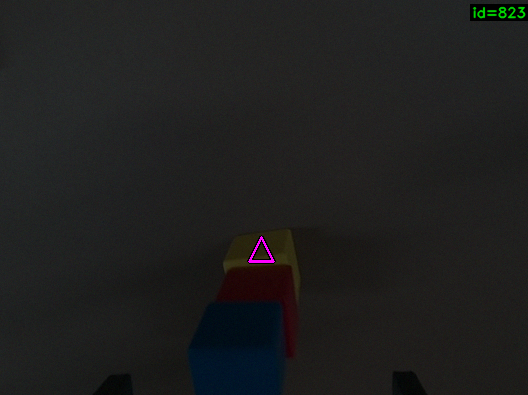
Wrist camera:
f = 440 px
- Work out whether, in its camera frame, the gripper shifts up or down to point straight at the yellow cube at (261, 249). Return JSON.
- {"value": "up"}
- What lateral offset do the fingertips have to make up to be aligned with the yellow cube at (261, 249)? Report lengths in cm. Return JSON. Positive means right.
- {"right_cm": -1.0}
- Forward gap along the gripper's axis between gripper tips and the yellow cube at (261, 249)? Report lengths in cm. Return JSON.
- {"value_cm": 18.3}
